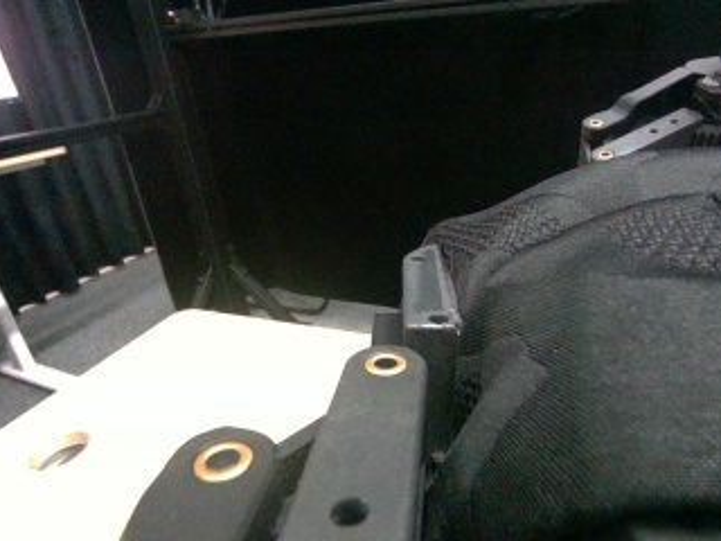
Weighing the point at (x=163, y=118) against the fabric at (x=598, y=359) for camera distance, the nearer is the fabric at (x=598, y=359).
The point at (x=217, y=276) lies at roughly 1.59 metres from the camera.
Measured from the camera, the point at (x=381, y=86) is 1.13 metres away.
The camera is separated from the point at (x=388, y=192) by 1.24 metres.
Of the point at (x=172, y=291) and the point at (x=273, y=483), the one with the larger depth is the point at (x=172, y=291).
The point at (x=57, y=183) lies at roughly 2.18 metres from the camera.
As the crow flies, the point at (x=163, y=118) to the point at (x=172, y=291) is 0.55 metres.
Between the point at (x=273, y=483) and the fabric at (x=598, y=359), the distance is 0.05 metres.
